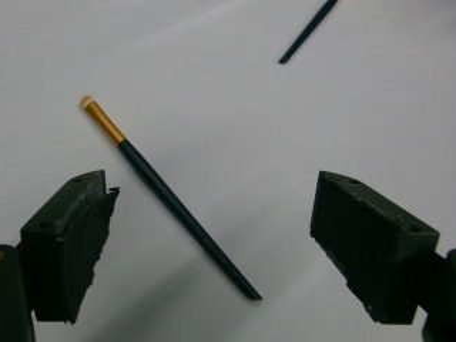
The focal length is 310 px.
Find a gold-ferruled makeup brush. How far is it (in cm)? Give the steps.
Location: (138, 163)
Edge pixels: (83, 98), (255, 300)
Apparent size = √((255 − 83)² + (300 − 98)²) = 265 px
Actual size ≈ 15.7 cm
Distance from the camera = focal length × actual size / apparent size = 310 × 15.7 / 265 = 18.4 cm
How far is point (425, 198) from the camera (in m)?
0.185
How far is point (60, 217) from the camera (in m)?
0.072
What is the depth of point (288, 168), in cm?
18.8
